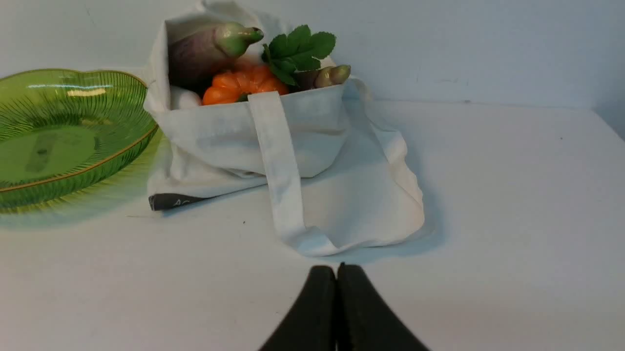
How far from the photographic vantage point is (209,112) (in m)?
0.35

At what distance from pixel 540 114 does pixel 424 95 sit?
139 millimetres

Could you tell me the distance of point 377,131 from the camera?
0.48 m

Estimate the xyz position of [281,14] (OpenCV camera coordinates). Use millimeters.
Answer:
(-35, -189, 506)

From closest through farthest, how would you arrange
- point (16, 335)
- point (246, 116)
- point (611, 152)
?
point (16, 335), point (246, 116), point (611, 152)

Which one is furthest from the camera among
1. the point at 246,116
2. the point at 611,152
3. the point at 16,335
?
the point at 611,152

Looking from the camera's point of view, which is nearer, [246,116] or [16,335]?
[16,335]

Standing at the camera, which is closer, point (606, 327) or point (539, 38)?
point (606, 327)

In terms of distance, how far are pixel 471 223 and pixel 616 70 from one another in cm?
31.2

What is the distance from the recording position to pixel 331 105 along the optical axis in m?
0.39

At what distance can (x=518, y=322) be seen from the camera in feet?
0.95

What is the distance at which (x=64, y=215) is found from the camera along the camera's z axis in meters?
0.35

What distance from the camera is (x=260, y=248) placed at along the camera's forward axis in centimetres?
33.5

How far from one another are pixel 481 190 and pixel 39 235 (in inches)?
14.51

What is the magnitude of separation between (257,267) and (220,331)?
5.7 centimetres

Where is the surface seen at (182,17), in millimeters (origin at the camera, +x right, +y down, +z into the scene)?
(-121, -153, 415)

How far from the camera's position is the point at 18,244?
1.072 ft

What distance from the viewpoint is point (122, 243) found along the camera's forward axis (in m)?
0.33

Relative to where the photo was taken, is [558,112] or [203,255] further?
[558,112]

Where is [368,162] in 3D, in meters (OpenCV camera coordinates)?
(0.057, -0.018, 0.437)

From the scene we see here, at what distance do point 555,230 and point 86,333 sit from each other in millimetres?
354

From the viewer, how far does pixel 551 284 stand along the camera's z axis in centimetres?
31.7

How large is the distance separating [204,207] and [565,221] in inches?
11.96
